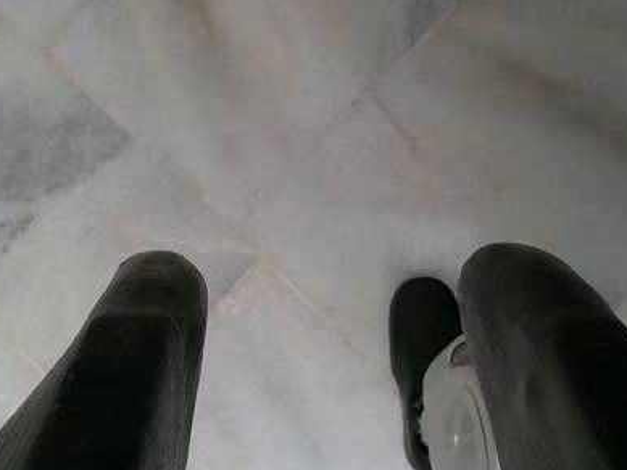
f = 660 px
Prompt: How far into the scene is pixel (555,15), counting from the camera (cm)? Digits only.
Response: 62.4

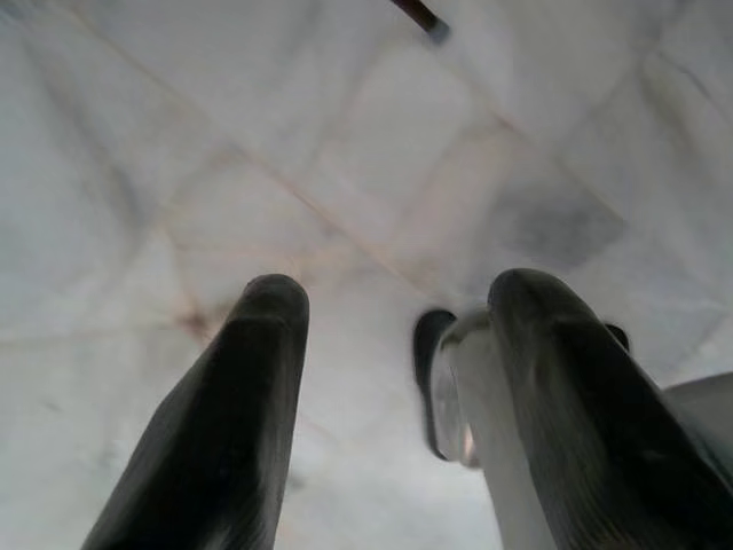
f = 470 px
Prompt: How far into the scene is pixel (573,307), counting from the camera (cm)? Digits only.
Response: 8.0

